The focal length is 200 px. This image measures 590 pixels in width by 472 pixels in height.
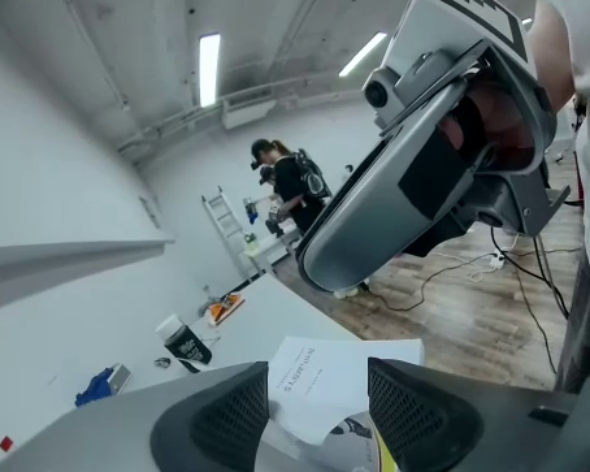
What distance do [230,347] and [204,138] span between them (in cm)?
422.6

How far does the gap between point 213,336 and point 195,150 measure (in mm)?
4002

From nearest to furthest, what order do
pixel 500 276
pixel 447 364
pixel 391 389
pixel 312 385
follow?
pixel 391 389 → pixel 312 385 → pixel 447 364 → pixel 500 276

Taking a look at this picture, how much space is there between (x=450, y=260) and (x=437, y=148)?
6.211 feet

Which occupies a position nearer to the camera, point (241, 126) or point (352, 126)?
point (241, 126)

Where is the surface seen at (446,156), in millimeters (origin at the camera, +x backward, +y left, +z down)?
(-70, -64, -37)

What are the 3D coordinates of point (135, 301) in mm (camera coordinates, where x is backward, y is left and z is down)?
(-1436, 1400, 512)

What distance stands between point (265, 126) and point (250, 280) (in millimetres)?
3223

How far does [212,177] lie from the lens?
3743 millimetres

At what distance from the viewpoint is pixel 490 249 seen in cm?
122.4

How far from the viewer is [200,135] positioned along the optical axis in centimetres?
366.3

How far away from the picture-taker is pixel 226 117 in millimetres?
3355

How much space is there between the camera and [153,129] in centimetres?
276.6

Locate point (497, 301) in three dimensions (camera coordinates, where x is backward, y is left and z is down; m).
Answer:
(-0.820, -1.259, 0.366)

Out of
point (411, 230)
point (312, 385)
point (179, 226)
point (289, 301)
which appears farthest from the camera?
point (179, 226)

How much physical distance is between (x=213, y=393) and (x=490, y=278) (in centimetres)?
171.5

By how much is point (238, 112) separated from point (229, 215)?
6.270ft

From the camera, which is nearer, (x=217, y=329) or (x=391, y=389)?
(x=391, y=389)

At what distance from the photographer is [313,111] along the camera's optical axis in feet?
14.314

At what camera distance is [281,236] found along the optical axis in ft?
6.333

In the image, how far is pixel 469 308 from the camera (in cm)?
91.6

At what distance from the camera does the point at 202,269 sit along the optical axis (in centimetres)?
362.8

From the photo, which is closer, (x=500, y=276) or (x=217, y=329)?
(x=217, y=329)
